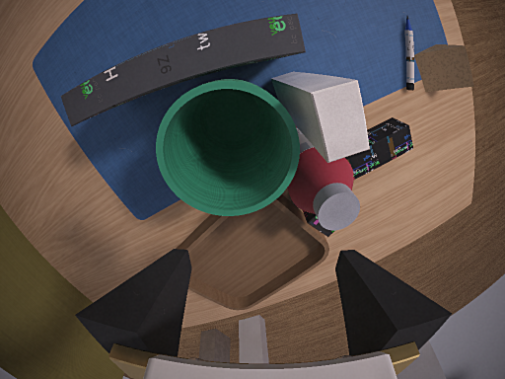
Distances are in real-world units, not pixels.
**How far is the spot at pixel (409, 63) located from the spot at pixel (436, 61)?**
Roughly 4 cm

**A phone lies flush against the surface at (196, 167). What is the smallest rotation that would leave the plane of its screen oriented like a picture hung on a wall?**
Roughly 3°

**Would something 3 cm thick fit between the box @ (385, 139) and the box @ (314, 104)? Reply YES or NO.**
YES

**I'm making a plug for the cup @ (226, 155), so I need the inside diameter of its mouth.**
Roughly 8 cm

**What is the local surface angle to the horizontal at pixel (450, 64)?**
Roughly 47°

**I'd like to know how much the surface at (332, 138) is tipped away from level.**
Roughly 0°

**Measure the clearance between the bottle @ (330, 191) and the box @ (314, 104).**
Roughly 2 cm

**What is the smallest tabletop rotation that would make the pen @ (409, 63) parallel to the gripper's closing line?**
Roughly 83°

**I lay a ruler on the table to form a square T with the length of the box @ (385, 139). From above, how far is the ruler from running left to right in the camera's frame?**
Roughly 67°

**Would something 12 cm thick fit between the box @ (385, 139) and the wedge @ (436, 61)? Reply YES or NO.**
NO

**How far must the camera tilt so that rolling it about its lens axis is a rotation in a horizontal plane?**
Roughly 29°

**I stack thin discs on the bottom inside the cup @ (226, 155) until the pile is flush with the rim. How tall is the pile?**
Roughly 11 cm

